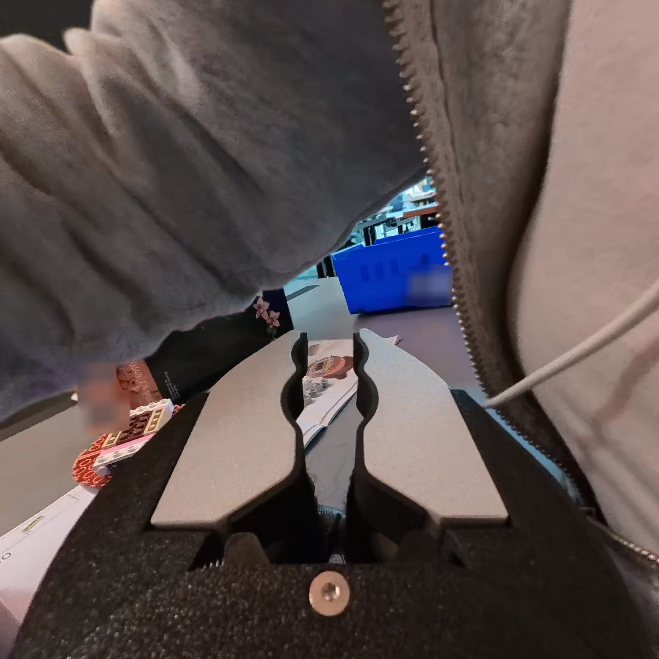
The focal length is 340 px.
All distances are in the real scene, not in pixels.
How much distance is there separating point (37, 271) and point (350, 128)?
101 millimetres

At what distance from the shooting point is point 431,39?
0.252 feet

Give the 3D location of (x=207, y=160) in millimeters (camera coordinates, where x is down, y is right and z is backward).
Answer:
(-52, -38, -112)

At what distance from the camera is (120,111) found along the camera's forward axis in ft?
0.33

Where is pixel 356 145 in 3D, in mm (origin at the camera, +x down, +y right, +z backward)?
(-62, 9, -122)

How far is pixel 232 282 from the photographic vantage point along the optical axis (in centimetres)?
13.2

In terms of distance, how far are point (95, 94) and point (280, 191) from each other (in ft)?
0.18

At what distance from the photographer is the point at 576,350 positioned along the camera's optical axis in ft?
0.24

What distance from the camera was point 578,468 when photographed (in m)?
0.09

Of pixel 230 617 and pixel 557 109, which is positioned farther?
pixel 557 109

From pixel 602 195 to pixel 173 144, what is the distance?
111 millimetres

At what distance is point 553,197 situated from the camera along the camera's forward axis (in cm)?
8.0

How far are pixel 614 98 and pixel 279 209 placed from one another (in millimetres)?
91

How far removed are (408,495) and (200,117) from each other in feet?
0.38

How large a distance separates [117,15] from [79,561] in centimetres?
13.7

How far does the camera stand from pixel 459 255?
0.306 ft

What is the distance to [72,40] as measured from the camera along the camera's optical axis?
105 mm

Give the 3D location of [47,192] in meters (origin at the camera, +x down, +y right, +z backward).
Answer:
(-0.035, -0.073, -0.092)

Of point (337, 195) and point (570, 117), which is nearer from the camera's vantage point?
point (570, 117)

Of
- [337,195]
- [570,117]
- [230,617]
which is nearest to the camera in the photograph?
[230,617]

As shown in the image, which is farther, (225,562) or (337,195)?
(337,195)

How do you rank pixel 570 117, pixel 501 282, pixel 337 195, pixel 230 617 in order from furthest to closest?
pixel 337 195 > pixel 501 282 > pixel 570 117 > pixel 230 617

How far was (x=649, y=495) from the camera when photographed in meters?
0.07
